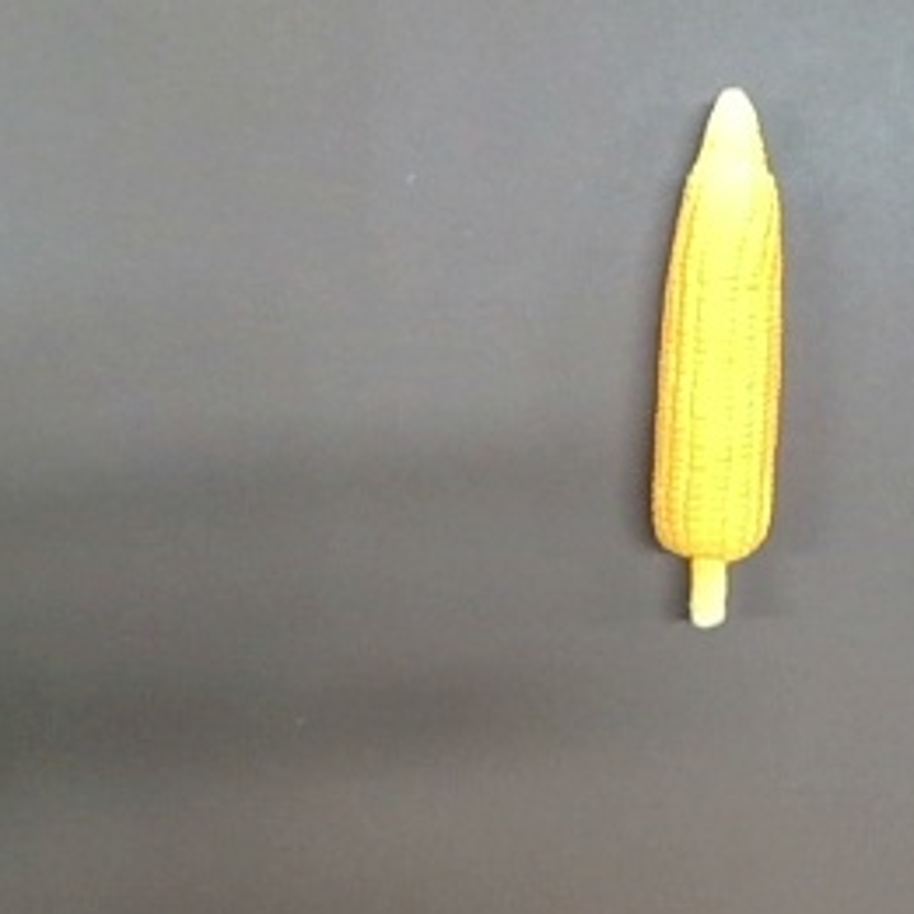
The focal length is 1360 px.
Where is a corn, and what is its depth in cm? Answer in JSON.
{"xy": [709, 485], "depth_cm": 53.8}
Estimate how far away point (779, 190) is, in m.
0.547
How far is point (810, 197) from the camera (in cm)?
54.7
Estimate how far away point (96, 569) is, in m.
0.597
